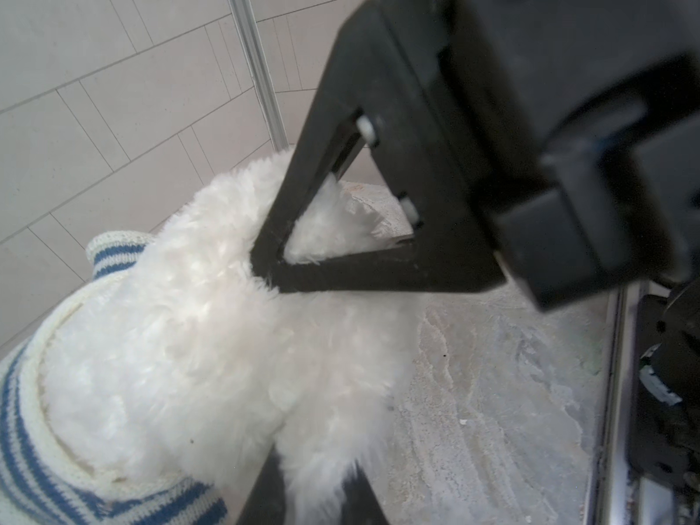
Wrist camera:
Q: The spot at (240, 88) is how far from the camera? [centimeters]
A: Approximately 68.8 cm.
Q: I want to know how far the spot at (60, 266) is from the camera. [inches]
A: Roughly 17.7 in from the viewpoint.
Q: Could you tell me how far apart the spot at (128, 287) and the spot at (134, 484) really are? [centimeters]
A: About 7.6 cm apart.
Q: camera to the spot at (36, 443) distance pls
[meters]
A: The depth is 0.096 m.
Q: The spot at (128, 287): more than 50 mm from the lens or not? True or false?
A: true
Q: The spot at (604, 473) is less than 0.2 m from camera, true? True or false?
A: false
